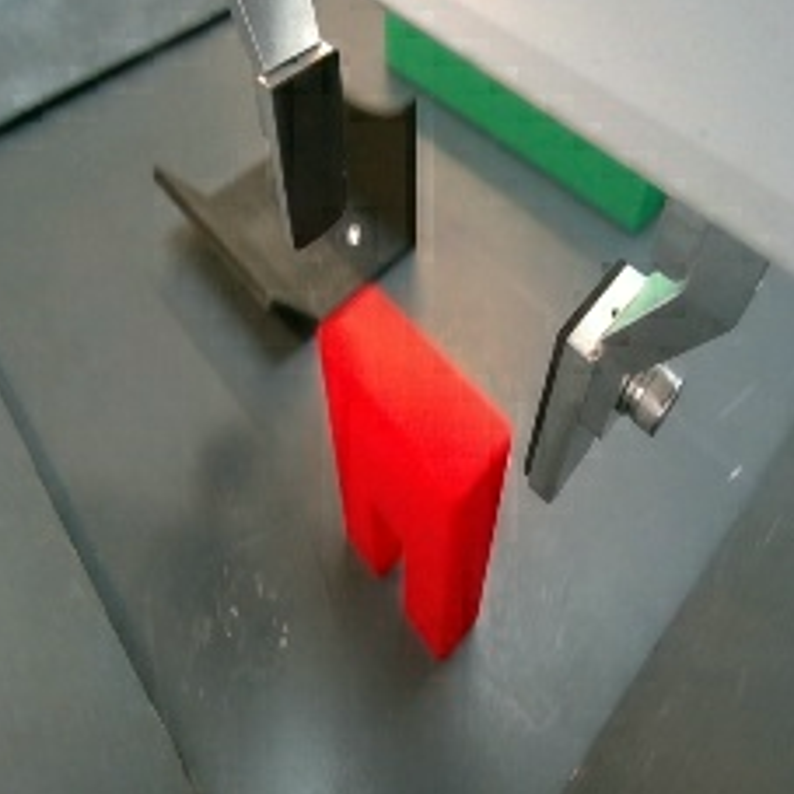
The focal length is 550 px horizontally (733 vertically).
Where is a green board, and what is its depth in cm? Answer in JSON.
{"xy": [620, 194], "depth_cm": 33.8}
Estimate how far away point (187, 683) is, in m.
0.227
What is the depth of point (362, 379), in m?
0.164
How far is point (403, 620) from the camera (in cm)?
23.6
